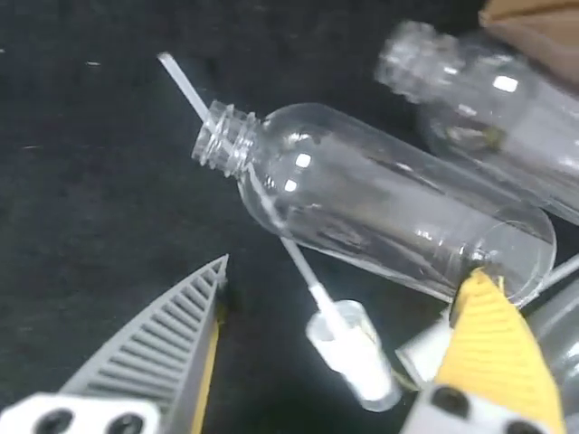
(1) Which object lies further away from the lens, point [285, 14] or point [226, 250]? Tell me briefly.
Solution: That's point [226, 250].
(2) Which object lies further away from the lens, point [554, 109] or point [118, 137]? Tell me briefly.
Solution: That's point [118, 137].
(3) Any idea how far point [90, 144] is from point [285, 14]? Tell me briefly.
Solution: Around 8.0 cm.
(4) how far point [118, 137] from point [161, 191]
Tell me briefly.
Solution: Somewhere around 2.3 cm.
